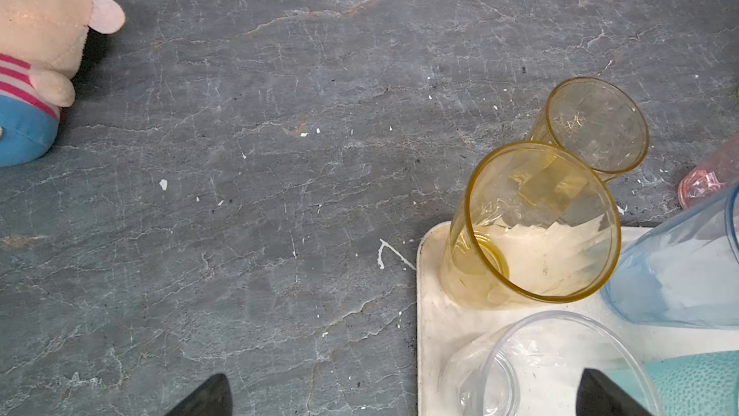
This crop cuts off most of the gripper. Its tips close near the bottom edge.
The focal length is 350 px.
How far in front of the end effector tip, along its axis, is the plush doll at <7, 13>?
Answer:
24.4cm forward.
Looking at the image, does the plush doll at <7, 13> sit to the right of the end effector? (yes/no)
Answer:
no
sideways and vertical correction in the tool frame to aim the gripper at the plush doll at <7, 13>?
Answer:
30.7cm left and 8.6cm up.
